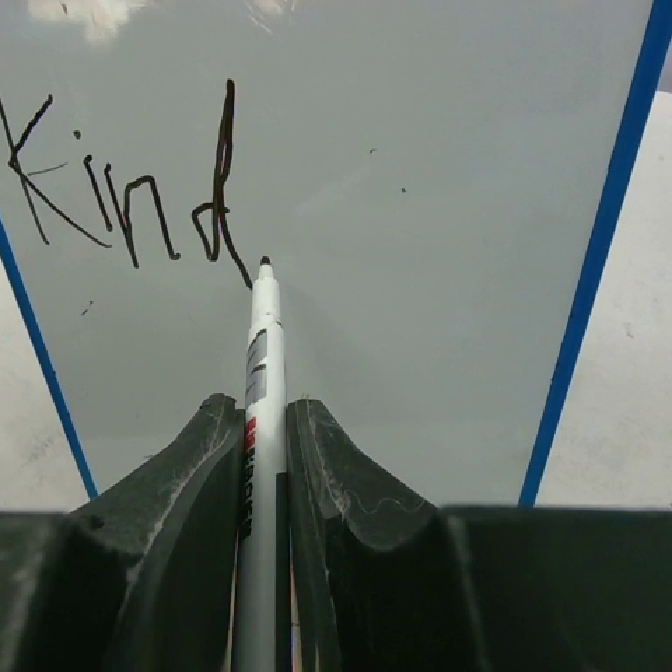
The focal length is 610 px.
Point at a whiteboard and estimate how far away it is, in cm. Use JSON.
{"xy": [382, 140], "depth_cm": 17.3}
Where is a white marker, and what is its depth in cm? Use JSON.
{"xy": [262, 556], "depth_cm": 10.3}
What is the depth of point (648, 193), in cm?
45.5
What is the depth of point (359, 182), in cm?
18.2
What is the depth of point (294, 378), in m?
0.23
